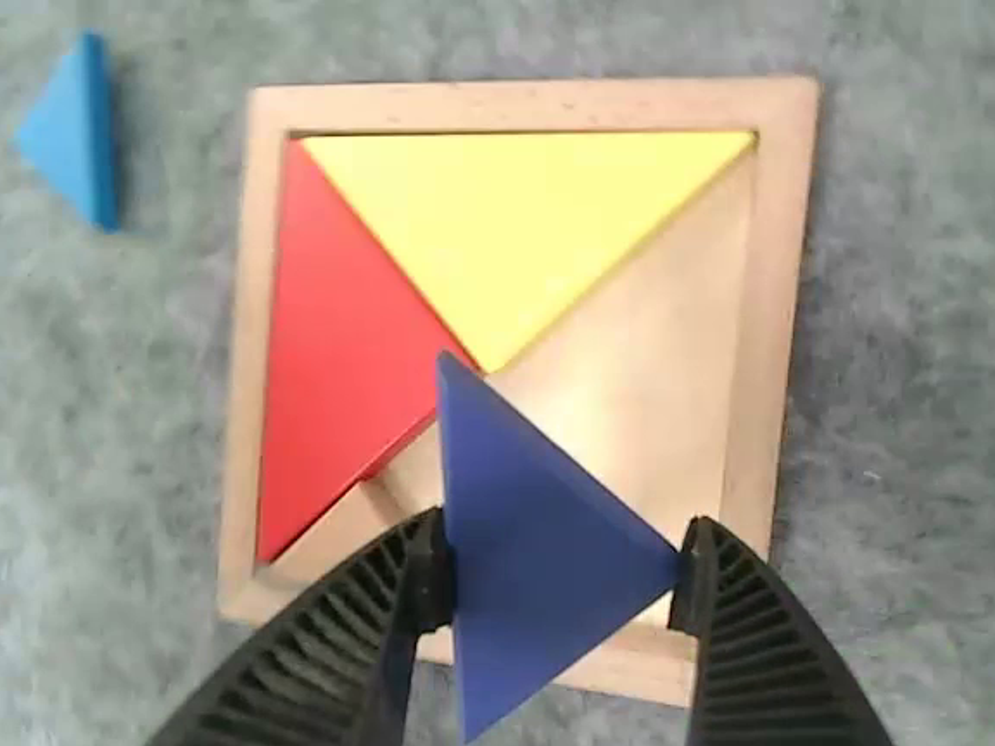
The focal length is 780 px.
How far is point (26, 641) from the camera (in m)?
0.209
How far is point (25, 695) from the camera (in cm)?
21.0
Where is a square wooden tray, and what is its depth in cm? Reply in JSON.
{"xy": [786, 311], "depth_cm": 15.0}
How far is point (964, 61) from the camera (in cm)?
14.5
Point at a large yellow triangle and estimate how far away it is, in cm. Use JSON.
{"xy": [527, 214], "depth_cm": 16.2}
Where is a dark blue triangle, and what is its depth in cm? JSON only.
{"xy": [527, 553], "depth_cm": 11.4}
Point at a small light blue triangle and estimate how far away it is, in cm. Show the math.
Location: (78, 130)
Endpoints: (16, 138), (116, 129)
Apparent size = √((116 - 16)² + (138 - 129)²) = 100 px
Actual size ≈ 2.6 cm
Depth = focal length × actual size / apparent size = 780 × 2.6 / 100 = 20.3 cm
